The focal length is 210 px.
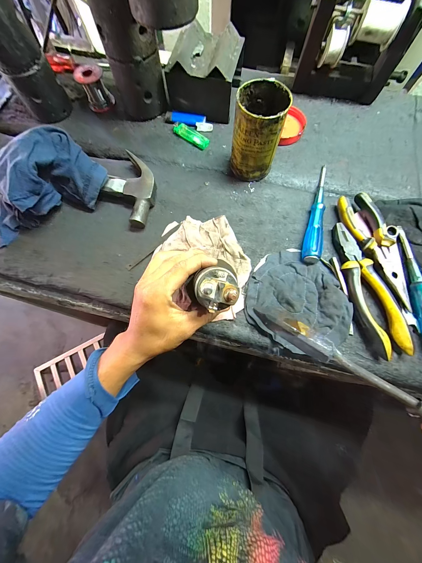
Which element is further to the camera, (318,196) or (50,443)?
(318,196)

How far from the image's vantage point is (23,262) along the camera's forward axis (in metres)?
0.354

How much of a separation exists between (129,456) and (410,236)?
62.4 centimetres

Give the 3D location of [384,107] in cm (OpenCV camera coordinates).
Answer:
(35.8, -35.8, 43.7)

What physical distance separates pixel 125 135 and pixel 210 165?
0.622ft

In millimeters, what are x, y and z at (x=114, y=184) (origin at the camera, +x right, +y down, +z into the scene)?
(-167, -168, 365)

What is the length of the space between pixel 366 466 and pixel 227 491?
1.155 m

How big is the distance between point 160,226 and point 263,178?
0.678 feet

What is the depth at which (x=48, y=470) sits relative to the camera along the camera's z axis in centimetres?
24.2

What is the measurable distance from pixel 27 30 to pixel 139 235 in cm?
35.6

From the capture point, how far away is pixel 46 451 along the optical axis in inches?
9.38

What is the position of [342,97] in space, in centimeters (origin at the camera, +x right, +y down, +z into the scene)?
(27.1, -38.0, 43.7)

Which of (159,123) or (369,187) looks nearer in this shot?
(369,187)

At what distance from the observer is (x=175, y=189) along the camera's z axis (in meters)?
0.389

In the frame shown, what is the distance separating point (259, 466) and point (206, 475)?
120mm

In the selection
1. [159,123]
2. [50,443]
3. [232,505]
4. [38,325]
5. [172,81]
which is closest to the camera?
[50,443]

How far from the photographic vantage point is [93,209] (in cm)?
38.1

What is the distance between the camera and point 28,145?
31.5 cm

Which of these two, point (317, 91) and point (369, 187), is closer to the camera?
point (369, 187)

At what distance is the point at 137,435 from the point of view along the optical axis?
42.3 centimetres

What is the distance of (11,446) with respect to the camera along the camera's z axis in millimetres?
232

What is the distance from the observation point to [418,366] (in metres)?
0.286

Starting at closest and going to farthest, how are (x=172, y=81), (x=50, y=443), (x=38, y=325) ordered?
(x=50, y=443) → (x=172, y=81) → (x=38, y=325)
